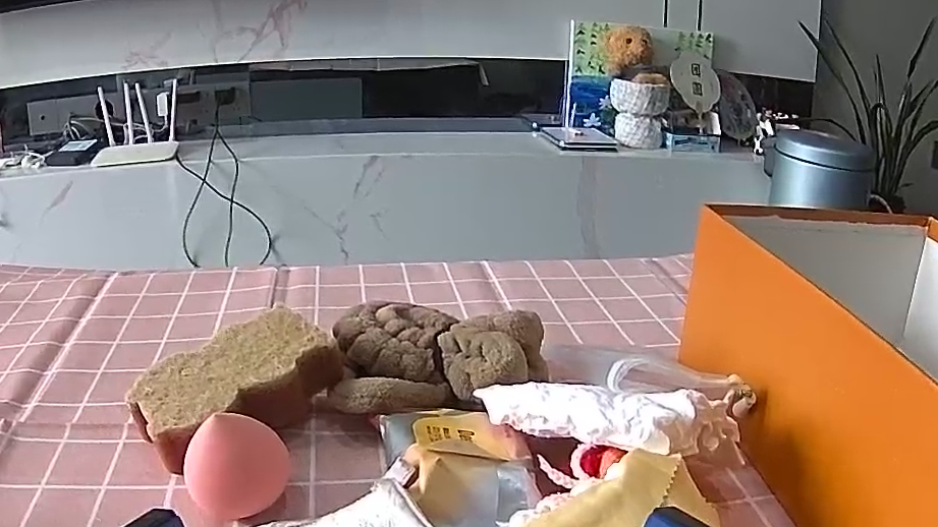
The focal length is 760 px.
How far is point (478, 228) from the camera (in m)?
1.73
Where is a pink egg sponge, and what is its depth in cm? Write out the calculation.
Location: (237, 467)
Edge pixels: (192, 502), (276, 433)
Apparent size = √((276 - 192)² + (502 - 433)²) = 109 px
Real size ≈ 5.5 cm
Distance from the camera = focal length × real size / apparent size = 760 × 5.5 / 109 = 38.3 cm
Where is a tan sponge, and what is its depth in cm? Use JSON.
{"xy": [237, 375], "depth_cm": 42.1}
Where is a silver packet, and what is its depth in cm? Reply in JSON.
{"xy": [479, 479], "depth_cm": 34.8}
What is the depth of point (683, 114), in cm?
178.5
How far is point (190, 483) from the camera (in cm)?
36.0
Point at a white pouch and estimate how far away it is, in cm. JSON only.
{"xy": [604, 416], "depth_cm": 33.6}
